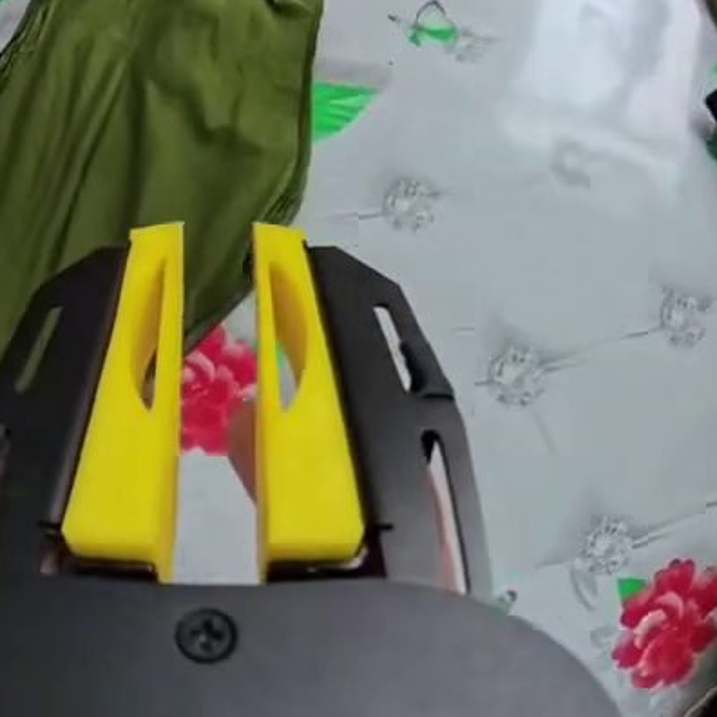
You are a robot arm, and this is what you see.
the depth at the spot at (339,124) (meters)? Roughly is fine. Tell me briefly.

Relative to the camera, the spot at (339,124) sits at a depth of 0.34 meters.

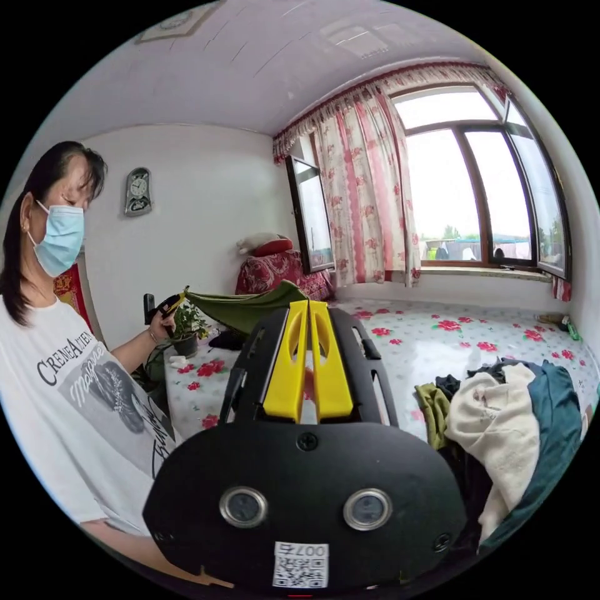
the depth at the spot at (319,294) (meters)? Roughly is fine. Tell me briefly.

Relative to the camera, the spot at (319,294) sits at a depth of 2.06 meters.

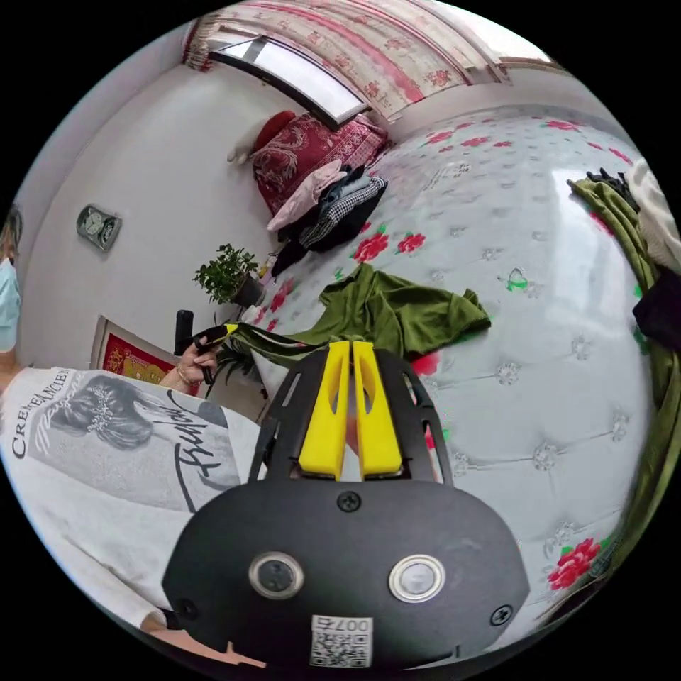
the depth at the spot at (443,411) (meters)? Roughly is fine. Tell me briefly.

Relative to the camera, the spot at (443,411) sits at a depth of 0.26 meters.

